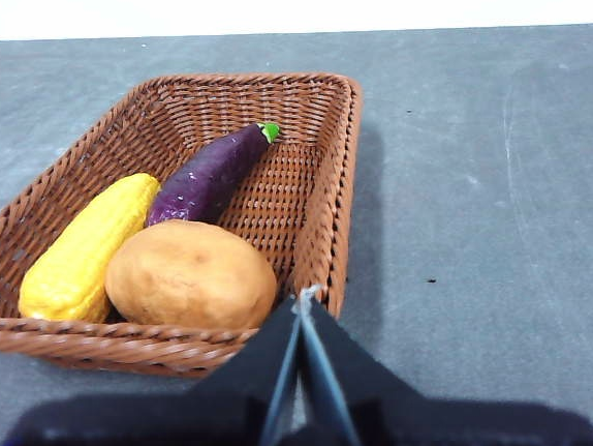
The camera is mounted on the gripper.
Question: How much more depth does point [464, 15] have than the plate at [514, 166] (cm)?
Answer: no plate in view

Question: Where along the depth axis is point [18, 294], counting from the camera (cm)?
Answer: 25.0

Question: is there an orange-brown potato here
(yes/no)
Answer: yes

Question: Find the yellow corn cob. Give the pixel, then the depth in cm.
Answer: [84, 247], 24.9 centimetres

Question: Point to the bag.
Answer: bag not visible

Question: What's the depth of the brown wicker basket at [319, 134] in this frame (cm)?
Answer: 39.8

